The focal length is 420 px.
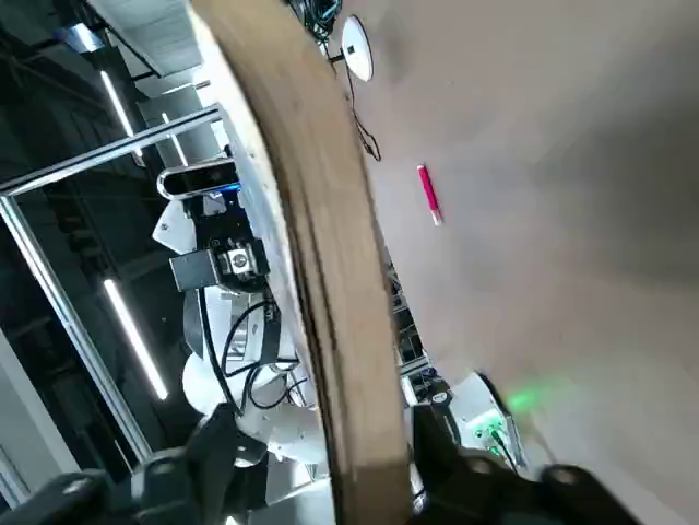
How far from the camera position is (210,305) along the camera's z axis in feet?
1.71

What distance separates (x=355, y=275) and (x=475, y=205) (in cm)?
64.6

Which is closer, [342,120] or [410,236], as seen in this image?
[342,120]

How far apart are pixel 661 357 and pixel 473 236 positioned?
382 mm

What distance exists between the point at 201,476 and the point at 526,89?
487 mm

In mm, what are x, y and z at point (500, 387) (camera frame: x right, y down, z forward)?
(329, 271, 925)

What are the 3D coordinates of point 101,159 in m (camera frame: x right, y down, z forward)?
(-0.739, -0.311, 1.241)

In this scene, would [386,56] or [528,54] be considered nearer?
[528,54]

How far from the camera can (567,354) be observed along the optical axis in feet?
1.95

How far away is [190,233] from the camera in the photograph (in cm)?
47.2

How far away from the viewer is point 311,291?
0.316 feet

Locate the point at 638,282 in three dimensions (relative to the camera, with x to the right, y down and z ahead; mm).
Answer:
(279, 18, 408)

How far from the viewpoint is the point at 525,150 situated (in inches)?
19.89

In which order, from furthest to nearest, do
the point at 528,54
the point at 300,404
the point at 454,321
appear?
the point at 454,321
the point at 300,404
the point at 528,54

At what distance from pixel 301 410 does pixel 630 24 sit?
2.088 ft

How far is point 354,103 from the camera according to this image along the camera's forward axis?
1.22 m

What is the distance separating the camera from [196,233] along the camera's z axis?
1.527 ft

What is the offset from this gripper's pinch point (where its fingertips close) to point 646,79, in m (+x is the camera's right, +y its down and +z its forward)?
(0.234, -0.196, 0.165)

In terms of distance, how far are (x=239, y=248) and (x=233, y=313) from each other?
0.14m

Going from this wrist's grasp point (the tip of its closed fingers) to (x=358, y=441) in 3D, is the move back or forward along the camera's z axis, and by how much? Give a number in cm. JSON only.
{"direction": "back", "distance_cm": 5.0}

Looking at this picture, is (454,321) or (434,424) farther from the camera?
(454,321)

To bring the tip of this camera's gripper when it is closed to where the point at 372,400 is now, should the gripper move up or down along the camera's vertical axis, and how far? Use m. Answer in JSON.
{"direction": "up", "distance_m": 0.021}

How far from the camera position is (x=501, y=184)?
59.3 cm

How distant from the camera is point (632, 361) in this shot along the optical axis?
0.46 m

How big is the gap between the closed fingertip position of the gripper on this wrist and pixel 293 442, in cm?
59.3

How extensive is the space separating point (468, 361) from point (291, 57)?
1108mm

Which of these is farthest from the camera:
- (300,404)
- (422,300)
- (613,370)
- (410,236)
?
(422,300)
